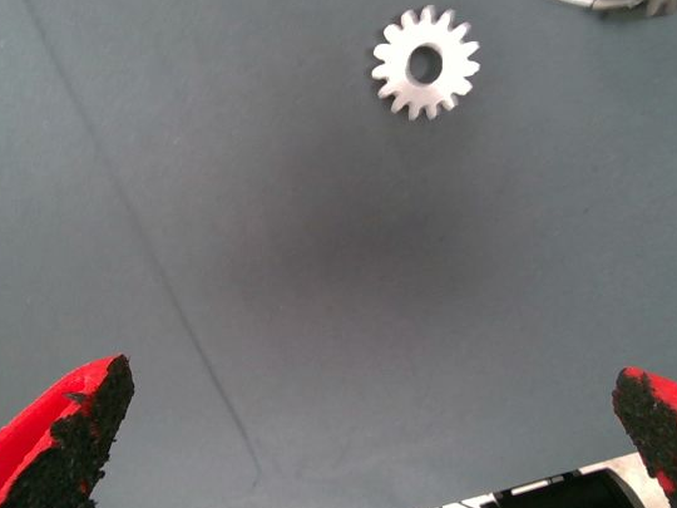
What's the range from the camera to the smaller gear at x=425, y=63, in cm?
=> Approx. 21.1 cm
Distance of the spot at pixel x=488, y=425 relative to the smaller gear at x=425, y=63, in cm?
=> Approx. 22.7 cm
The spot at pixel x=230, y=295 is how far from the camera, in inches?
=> Approx. 10.4 in
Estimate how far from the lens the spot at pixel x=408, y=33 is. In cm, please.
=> Approx. 19.7 cm
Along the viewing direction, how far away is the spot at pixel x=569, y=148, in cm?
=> Approx. 24.9 cm
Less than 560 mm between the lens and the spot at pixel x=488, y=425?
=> Yes
